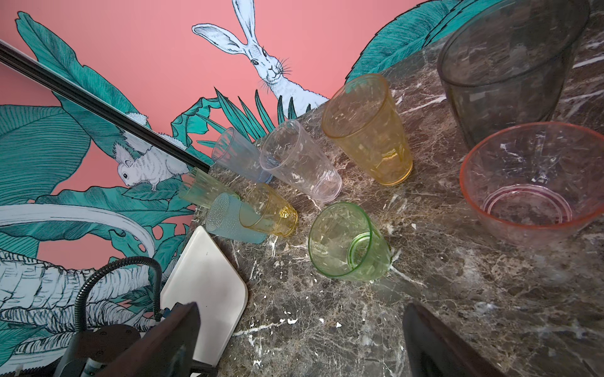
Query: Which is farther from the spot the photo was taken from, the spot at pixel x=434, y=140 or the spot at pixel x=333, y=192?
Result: The spot at pixel x=333, y=192 is farther.
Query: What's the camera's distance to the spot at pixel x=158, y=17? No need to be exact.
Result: Somewhere near 45 cm.
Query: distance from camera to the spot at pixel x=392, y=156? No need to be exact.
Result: 27 cm.
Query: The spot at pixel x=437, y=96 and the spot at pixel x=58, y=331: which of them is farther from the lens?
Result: The spot at pixel x=58, y=331, it's more distant.
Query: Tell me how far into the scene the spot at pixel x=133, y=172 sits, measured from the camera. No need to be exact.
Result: Its depth is about 73 cm.
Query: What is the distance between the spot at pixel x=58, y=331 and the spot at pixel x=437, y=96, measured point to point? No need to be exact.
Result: Approximately 98 cm.
